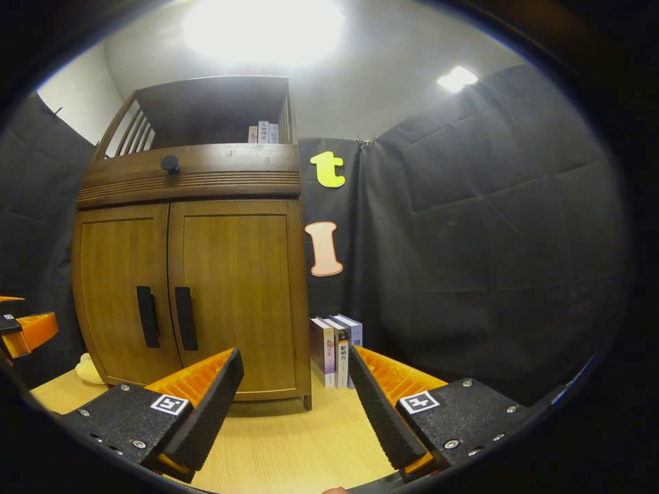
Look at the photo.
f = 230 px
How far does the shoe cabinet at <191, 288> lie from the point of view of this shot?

approximately 36.0 centimeters

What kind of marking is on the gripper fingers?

Each finger has a square black-and-white tag on it.

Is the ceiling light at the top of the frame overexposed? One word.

Yes

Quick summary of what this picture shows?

A fisheye view over a gripper's black and orange fingers, facing a brown wooden cabinet with some books beside it and on top, and dark sheeting hung on the walls.

